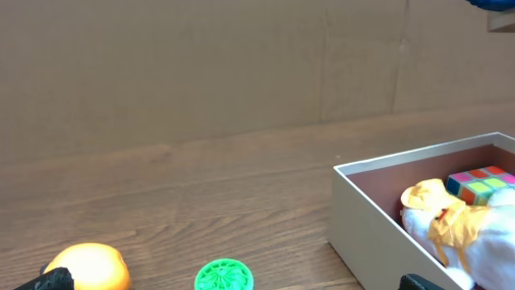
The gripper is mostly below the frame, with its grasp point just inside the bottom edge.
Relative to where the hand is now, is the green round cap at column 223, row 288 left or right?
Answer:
That's left.
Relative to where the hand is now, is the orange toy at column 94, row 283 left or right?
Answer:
That's left.
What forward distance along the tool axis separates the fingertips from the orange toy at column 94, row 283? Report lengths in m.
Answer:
The orange toy at column 94, row 283 is 0.124 metres ahead.
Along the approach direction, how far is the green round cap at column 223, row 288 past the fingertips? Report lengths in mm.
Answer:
133 millimetres more.
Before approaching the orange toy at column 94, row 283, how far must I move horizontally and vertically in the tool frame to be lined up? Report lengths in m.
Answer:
Go 0.114 metres left and 0.126 metres down.
